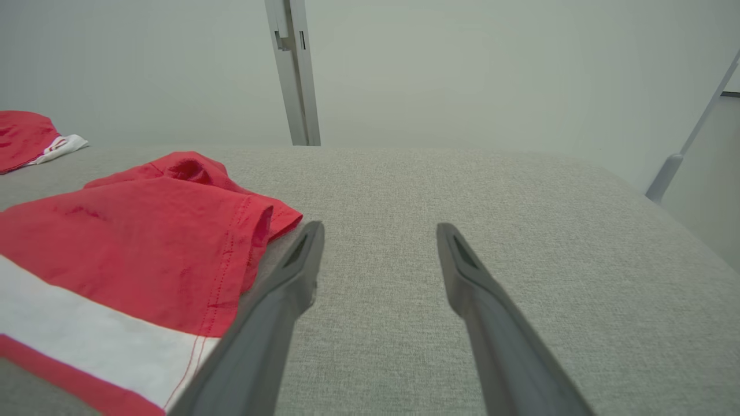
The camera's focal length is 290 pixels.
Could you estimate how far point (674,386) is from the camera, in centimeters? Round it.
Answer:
Approximately 16 cm
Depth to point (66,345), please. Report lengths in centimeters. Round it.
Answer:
Approximately 16 cm
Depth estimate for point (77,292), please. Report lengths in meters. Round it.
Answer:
Approximately 0.17 m
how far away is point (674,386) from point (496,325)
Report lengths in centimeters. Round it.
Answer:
Approximately 19 cm
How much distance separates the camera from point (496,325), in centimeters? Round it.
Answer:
Approximately 7 cm
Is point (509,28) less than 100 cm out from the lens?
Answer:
Yes
